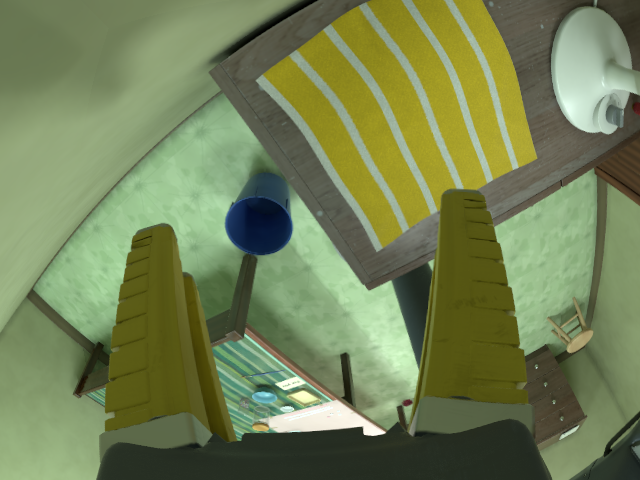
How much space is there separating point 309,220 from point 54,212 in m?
1.079

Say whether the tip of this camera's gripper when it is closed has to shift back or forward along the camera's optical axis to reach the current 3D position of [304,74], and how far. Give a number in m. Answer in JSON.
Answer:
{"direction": "forward", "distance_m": 0.186}

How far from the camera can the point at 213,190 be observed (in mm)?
1266

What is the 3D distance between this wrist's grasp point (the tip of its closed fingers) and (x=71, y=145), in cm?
21.1

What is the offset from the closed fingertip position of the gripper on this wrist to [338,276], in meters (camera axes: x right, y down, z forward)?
(0.098, 0.181, 1.411)

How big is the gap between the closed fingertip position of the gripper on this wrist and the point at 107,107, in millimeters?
192

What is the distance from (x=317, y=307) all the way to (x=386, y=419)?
177.9 centimetres

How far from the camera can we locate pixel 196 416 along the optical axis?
6.1cm

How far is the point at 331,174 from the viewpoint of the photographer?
1.334ft

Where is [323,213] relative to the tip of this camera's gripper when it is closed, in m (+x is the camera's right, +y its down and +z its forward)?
(0.010, -0.039, 0.294)

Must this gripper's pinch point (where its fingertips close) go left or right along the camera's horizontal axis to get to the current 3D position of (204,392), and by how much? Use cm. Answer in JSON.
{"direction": "left", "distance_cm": 3.4}

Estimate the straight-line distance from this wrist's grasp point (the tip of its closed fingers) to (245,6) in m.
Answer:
0.200

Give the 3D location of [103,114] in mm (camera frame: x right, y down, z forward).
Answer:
(-172, -99, 193)

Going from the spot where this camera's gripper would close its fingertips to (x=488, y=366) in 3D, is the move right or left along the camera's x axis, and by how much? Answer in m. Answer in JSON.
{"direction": "right", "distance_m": 0.043}

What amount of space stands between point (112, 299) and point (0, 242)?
176.8 centimetres

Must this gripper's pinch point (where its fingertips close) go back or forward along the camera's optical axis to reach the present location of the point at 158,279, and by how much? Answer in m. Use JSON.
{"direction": "back", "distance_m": 0.048}

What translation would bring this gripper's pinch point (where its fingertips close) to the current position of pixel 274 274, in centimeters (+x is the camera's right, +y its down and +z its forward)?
(-22.0, 16.9, 138.7)

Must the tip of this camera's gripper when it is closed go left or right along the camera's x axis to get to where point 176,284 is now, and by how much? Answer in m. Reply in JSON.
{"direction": "left", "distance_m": 0.045}

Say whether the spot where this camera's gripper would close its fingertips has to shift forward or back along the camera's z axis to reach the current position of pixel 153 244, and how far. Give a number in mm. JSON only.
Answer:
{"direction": "back", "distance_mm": 29}

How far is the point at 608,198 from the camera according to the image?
48.62 inches
